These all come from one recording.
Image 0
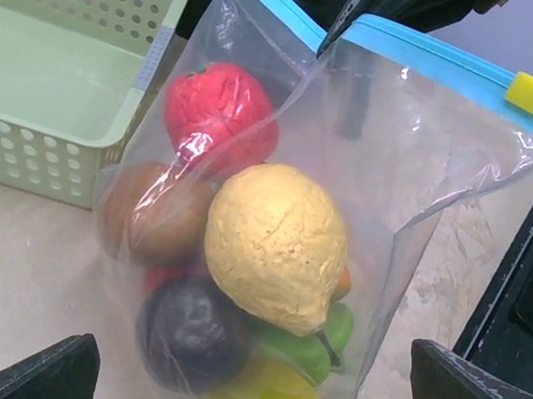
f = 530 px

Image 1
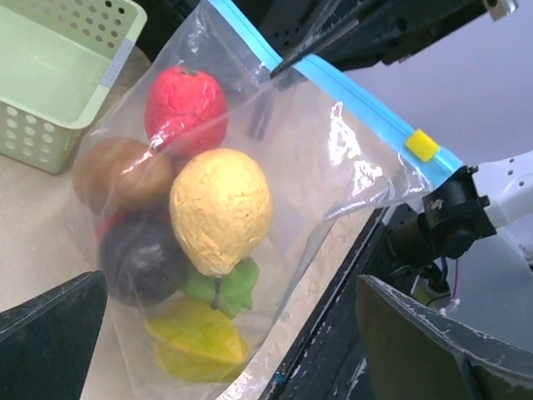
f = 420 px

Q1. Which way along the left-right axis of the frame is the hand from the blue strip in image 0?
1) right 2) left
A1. 2)

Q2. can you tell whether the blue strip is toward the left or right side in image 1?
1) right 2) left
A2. 1)

